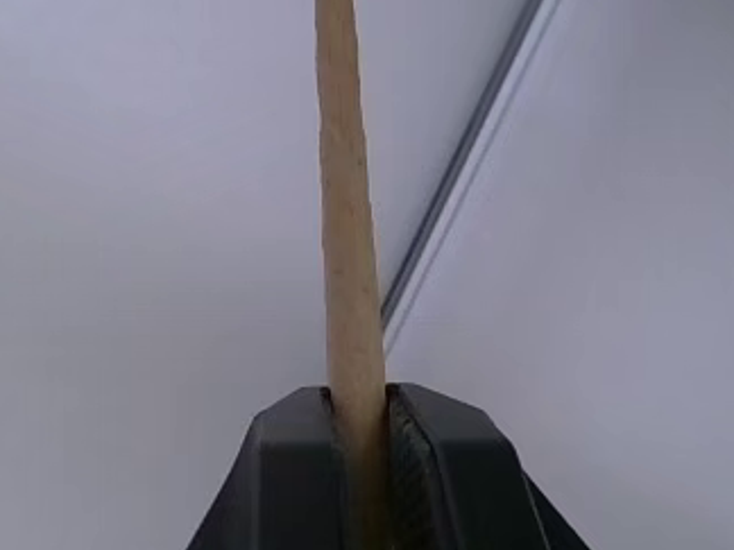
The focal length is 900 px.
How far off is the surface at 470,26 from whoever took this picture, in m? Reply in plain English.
The camera is 0.713 meters from the surface at 470,26.

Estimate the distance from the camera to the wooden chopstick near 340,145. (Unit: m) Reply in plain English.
0.108 meters or so.

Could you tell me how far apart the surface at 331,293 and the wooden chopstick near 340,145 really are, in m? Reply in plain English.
Roughly 0.018 meters in a straight line.

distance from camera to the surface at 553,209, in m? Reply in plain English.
Maybe 0.792 meters.

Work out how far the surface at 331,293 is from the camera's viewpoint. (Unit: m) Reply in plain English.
0.101 meters or so.

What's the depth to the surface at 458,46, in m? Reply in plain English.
Around 0.712 meters.

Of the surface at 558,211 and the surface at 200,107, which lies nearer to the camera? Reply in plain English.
The surface at 200,107 is nearer.

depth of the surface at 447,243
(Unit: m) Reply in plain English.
About 0.740 meters.

